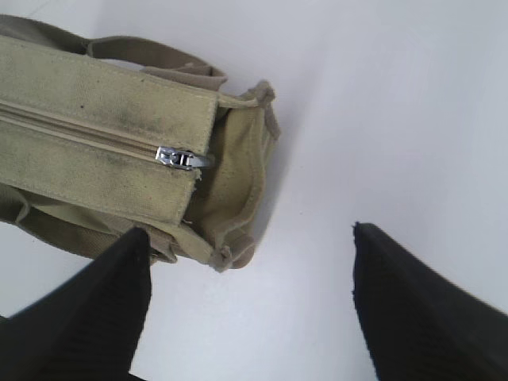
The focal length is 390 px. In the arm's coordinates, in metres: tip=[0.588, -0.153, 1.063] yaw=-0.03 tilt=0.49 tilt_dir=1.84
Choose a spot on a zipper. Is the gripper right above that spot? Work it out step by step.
Zipper: at (178, 159)
Where the gripper would land: (288, 211)
Error right in the picture ≈ -0.060 m
Error up in the picture ≈ 0.041 m
Picture right, in the arm's axes = (cos(yaw), sin(yaw)) = (cos(-0.03), sin(-0.03)) = (1.000, -0.030)
Picture up, in the arm's axes = (-sin(yaw), cos(yaw)) = (0.030, 1.000)
Move = error right * picture right + error up * picture up = -0.060 * (1.000, -0.030) + 0.041 * (0.030, 1.000) = (-0.059, 0.043) m
Target = tip + move = (0.588, -0.153) + (-0.059, 0.043) = (0.529, -0.110) m
Distance to move = sqrt((-0.059)^2 + 0.043^2) = 0.073 m
Lined up (within 0.02 m)? 0.073 >= 0.02, so no
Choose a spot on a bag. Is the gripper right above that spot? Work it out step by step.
Bag: at (112, 148)
Where the gripper would land: (288, 211)
Error right in the picture ≈ -0.103 m
Error up in the picture ≈ 0.048 m
Picture right, in the arm's axes = (cos(yaw), sin(yaw)) = (cos(-0.03), sin(-0.03)) = (1.000, -0.030)
Picture up, in the arm's axes = (-sin(yaw), cos(yaw)) = (0.030, 1.000)
Move = error right * picture right + error up * picture up = -0.103 * (1.000, -0.030) + 0.048 * (0.030, 1.000) = (-0.102, 0.051) m
Target = tip + move = (0.588, -0.153) + (-0.102, 0.051) = (0.486, -0.102) m
Distance to move = sqrt((-0.102)^2 + 0.051^2) = 0.114 m
Lined up (within 0.02 m)? 0.114 >= 0.02, so no
